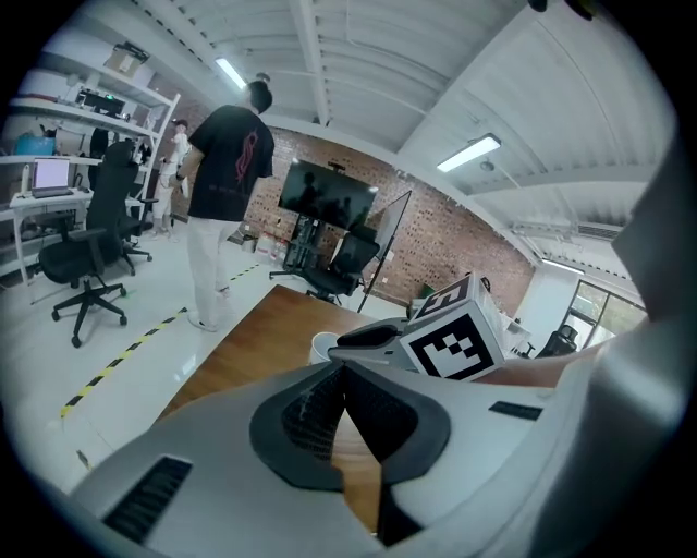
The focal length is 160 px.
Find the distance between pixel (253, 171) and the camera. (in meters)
0.860 m.
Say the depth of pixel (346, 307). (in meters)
2.307 m.
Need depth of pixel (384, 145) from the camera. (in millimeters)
2535 mm.
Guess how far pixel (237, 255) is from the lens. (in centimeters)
245.8 cm.
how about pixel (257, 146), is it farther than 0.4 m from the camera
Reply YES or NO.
YES.
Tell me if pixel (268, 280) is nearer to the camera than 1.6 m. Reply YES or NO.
NO.
